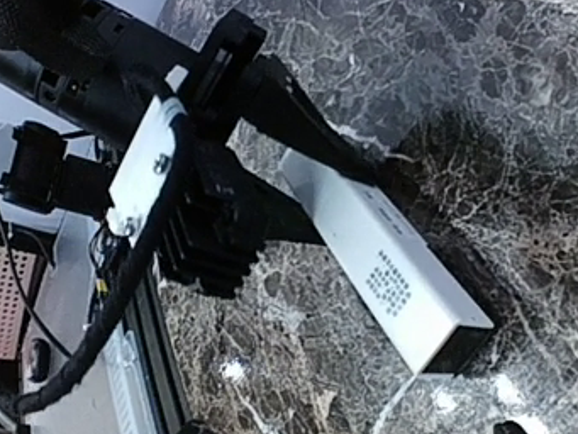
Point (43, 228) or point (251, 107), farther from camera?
Point (43, 228)
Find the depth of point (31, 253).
~885 millimeters
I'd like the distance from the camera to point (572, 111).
~195 millimeters
